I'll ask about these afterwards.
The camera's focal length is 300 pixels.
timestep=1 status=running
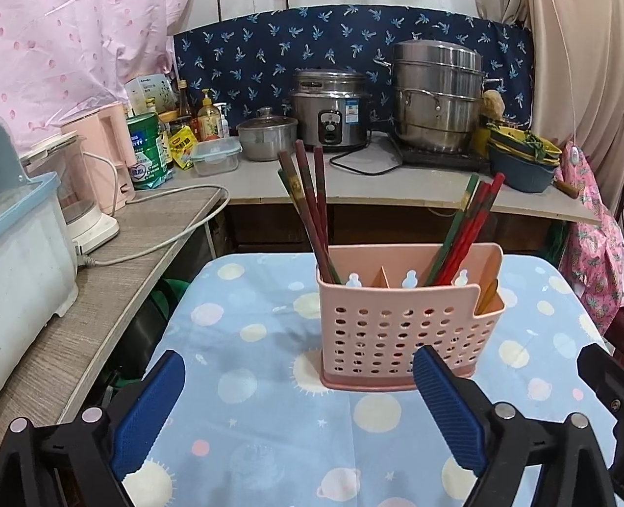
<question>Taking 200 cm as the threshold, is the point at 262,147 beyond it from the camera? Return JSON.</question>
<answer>{"result": false}</answer>
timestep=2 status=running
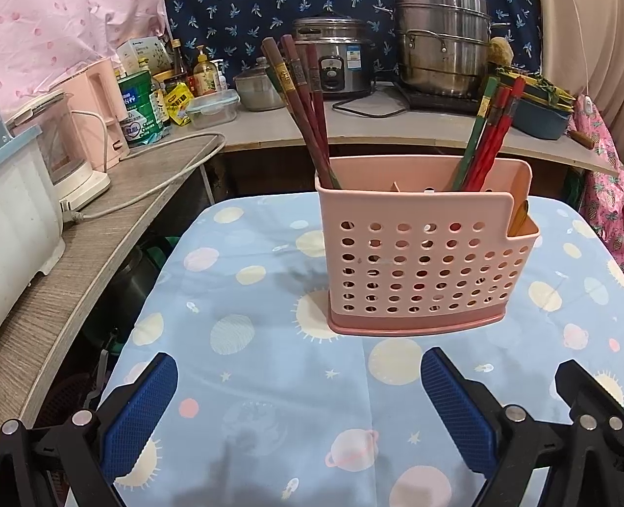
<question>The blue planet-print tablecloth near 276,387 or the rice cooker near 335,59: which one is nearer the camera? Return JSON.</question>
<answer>{"result": "blue planet-print tablecloth"}</answer>
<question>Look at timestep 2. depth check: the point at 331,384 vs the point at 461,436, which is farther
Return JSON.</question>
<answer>{"result": "point at 331,384"}</answer>
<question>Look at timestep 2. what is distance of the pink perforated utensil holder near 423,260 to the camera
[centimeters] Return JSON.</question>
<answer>{"result_cm": 21.4}</answer>
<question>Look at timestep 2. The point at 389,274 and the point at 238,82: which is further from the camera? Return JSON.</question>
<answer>{"result": "point at 238,82"}</answer>
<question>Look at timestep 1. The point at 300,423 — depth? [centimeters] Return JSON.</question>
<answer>{"result_cm": 27.4}</answer>
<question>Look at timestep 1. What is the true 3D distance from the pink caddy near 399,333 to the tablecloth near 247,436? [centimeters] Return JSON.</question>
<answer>{"result_cm": 18.3}</answer>
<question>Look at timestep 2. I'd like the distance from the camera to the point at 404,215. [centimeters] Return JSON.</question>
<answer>{"result_cm": 18.8}</answer>
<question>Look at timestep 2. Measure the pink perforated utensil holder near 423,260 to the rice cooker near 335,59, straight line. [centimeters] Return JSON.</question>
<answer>{"result_cm": 74.1}</answer>
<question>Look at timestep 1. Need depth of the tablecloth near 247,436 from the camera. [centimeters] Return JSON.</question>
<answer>{"result_cm": 26.1}</answer>
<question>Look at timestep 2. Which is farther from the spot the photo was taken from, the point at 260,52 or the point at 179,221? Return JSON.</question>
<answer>{"result": "point at 260,52"}</answer>
